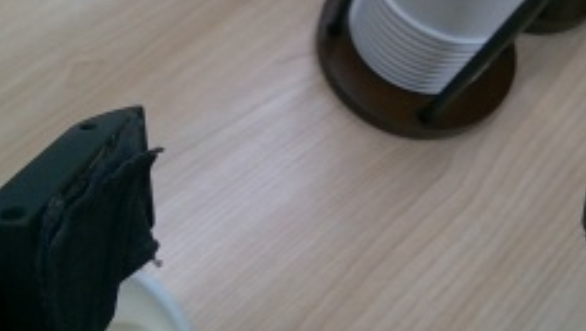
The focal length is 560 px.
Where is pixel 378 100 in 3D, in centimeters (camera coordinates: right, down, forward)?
(4.2, -3.2, 27.0)

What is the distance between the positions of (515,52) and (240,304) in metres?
0.193

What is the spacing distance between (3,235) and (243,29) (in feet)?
0.787

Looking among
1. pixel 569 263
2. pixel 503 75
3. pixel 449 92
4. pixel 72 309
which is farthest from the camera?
pixel 503 75

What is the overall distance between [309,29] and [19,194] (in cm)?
24.1

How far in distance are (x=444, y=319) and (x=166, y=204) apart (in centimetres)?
13.4

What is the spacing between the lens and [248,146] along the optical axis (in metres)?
0.268

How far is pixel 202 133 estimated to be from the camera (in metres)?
0.268

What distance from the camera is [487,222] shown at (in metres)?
0.266

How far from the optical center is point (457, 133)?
0.902 feet

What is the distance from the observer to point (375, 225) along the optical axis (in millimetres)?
260

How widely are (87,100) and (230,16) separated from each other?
8.5cm

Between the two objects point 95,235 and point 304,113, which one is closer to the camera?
point 95,235

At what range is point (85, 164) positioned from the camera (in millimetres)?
78

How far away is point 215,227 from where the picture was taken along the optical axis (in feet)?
0.827

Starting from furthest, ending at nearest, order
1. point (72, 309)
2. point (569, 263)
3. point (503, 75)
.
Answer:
point (503, 75), point (569, 263), point (72, 309)

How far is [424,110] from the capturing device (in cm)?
26.3

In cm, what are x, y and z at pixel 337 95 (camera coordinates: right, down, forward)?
(2.3, -3.6, 28.0)

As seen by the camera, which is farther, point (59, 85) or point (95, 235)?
point (59, 85)

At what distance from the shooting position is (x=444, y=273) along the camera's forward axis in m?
0.255

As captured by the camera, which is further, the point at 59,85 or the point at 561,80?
the point at 561,80

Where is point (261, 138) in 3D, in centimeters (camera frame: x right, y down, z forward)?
(-1.5, -1.3, 27.0)

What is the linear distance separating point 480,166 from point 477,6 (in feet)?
0.304
